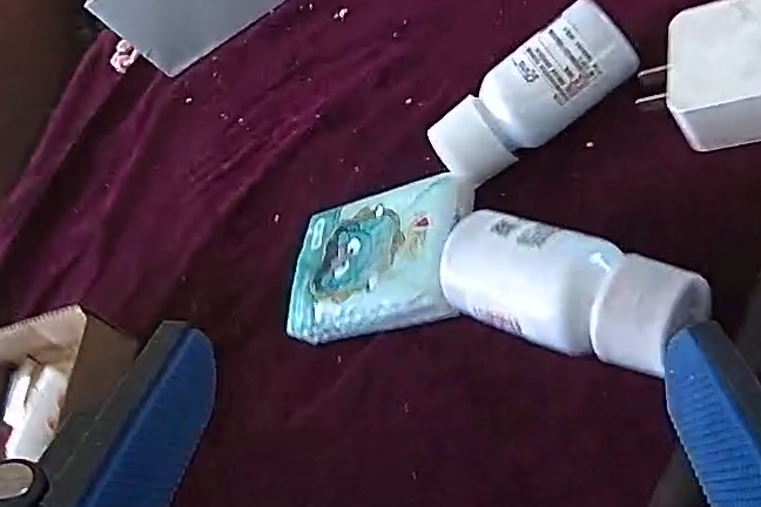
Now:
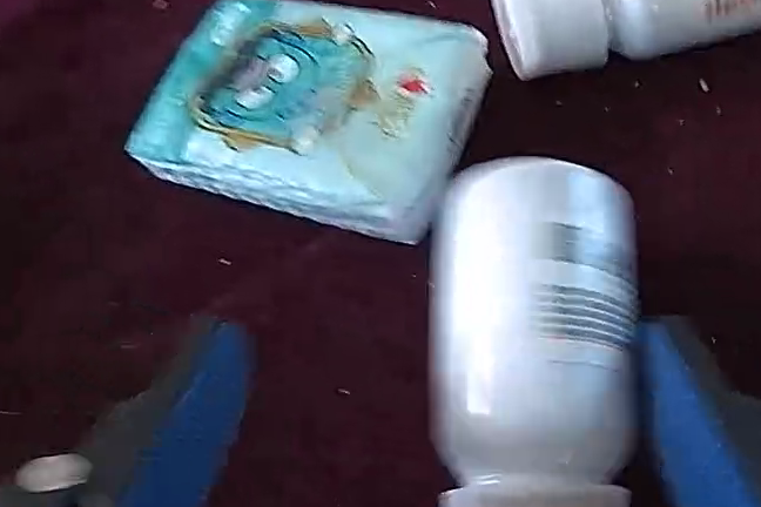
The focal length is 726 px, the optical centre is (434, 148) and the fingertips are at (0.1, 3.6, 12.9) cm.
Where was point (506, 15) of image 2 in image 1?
[447, 159]
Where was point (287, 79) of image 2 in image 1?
[356, 251]
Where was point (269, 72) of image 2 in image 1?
[346, 251]
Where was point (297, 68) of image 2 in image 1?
[360, 242]
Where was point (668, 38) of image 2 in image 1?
[546, 127]
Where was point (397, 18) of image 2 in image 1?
[407, 185]
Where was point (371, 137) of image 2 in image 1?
[407, 262]
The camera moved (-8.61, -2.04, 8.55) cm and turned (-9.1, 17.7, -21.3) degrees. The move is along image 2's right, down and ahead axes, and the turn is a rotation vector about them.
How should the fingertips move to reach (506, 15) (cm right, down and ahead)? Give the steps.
Match in image 1: (447, 159)
Lens distortion: small
With the camera's turn undone = (447, 159) rotated by (9.1, -17.7, 21.3) degrees = (237, 4)
Shift in x = 237 - 506 = -269 px
Pixels from centre = 237 - 434 = -197 px
Depth = (focal length * move right - pixels from centre * move ahead) / shift = (726 * (-8.61) - (-197) * 8.55) / (-269) = (-6250.86 - (-1684.35)) / (-269) = -4566.51 / (-269) = 17.0 cm
Right of the camera = (x - centre x) * depth / focal length = (506 - 434) * 17.0 / 726 = 1.7 cm
Down from the camera = (y - centre y) * depth / focal length = (15 - 148) * 17.0 / 726 = -3.1 cm
Offset = (right, down, depth) - fingertips = (1.7, -3.1, 17.0) - (0.1, 3.6, 12.9) = (1.6, -6.7, 4.1) cm
Between the fingers? no
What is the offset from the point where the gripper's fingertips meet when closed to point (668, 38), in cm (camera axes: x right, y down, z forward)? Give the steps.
Match in image 1: (546, 127)
Lens distortion: small
With the camera's turn undone = (546, 127) rotated by (9.1, -17.7, 21.3) degrees = (346, 13)
Shift in x = 346 - 668 = -322 px
Pixels from centre = 346 - 434 = -88 px
Depth = (focal length * move right - pixels from centre * move ahead) / shift = (726 * (-8.61) - (-88) * 8.55) / (-322) = (-6250.86 - (-752.4)) / (-322) = -5498.46 / (-322) = 17.1 cm
Right of the camera ~ 5.8 cm
Down from the camera ~ -2.7 cm
Offset = (right, down, depth) - fingertips = (5.8, -2.7, 17.1) - (0.1, 3.6, 12.9) = (5.7, -6.3, 4.2) cm
Between the fingers? no
